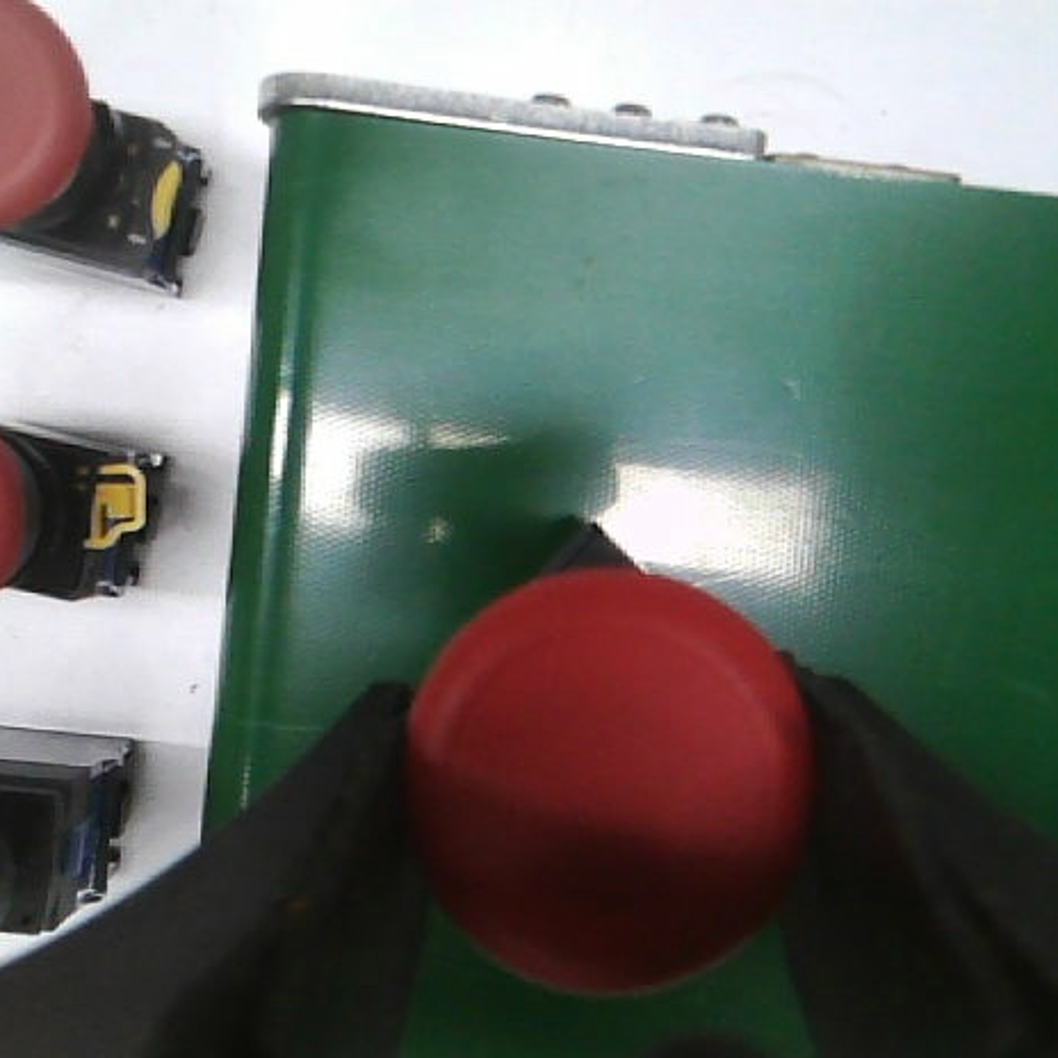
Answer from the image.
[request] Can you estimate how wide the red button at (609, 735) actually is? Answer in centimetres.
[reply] around 3.8 cm
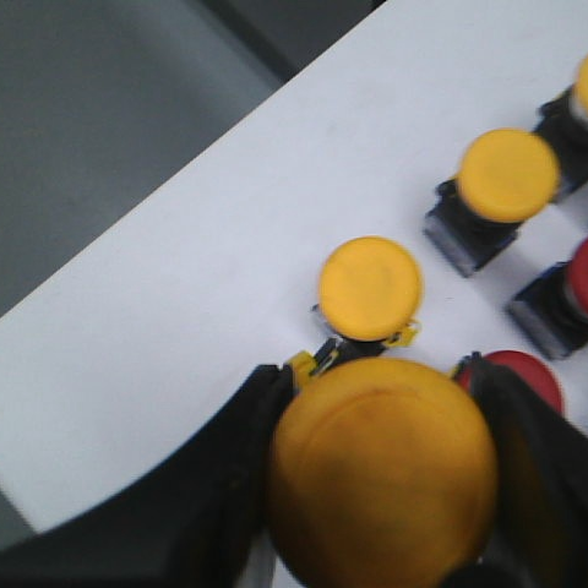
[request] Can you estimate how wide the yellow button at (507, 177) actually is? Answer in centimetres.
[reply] around 3.9 cm
